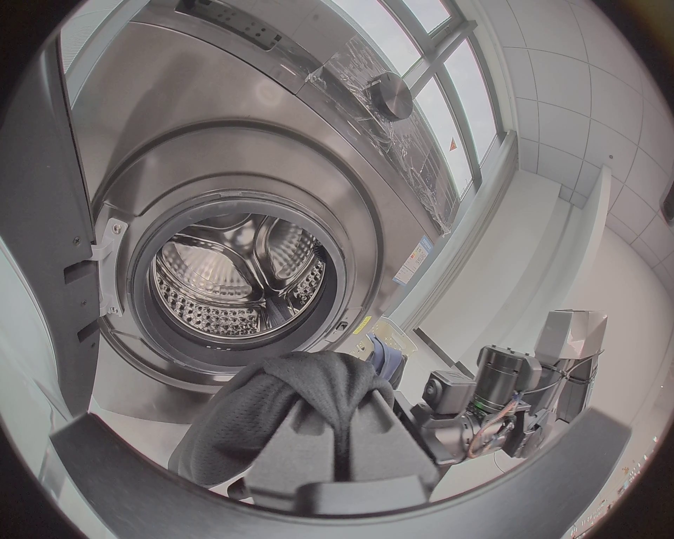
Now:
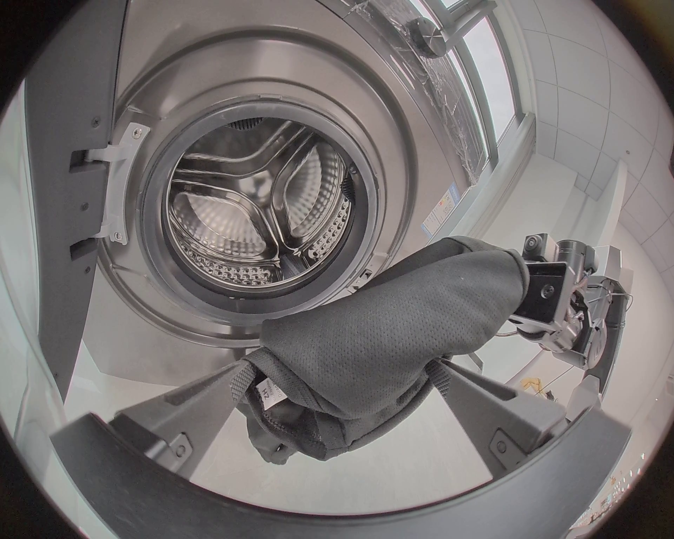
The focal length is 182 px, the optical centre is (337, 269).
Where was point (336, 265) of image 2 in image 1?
[315, 316]
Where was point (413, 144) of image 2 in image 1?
[378, 212]
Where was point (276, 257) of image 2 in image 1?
[262, 298]
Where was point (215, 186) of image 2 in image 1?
[200, 238]
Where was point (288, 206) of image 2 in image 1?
[270, 251]
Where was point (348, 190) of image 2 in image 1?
[320, 253]
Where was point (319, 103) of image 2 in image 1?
[280, 191]
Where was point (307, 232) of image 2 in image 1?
[290, 275]
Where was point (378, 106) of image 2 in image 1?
[340, 183]
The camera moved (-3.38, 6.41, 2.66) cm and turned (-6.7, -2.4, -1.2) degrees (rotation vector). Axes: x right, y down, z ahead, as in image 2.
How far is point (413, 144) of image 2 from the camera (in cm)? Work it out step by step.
In image 1: (378, 212)
Lens distortion: too large to triangulate
Depth by eye ≈ 20.8 cm
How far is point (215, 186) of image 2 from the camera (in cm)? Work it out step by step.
In image 1: (200, 238)
Lens distortion: too large to triangulate
Depth by eye ≈ 36.8 cm
